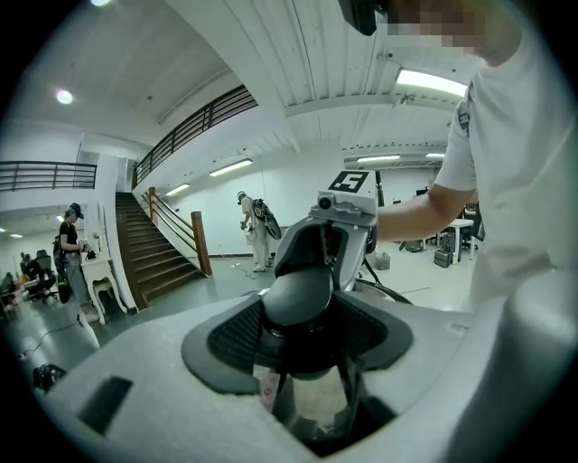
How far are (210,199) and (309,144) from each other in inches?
125.04

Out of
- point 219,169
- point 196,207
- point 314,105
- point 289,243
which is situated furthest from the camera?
point 196,207

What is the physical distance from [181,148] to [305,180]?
2919 millimetres

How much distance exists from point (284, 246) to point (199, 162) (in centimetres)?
393.7

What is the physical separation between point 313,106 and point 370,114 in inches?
45.59

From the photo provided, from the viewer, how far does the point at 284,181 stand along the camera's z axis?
123.81 inches

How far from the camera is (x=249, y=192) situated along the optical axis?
338.9 cm

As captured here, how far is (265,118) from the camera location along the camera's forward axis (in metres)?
1.862

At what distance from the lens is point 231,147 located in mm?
2582

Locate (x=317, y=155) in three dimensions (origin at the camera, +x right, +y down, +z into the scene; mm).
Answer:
(570, -1701, 2894)

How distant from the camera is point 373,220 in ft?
0.537

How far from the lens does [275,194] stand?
3.229 meters

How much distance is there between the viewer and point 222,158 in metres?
2.953

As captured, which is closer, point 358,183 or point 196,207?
point 358,183

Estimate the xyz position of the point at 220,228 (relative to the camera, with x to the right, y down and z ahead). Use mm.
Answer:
(-2114, -40, 3739)

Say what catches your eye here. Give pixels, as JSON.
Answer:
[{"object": "knob", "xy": [302, 293]}]

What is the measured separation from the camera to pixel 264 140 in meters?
2.554

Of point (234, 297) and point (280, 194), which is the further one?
point (280, 194)
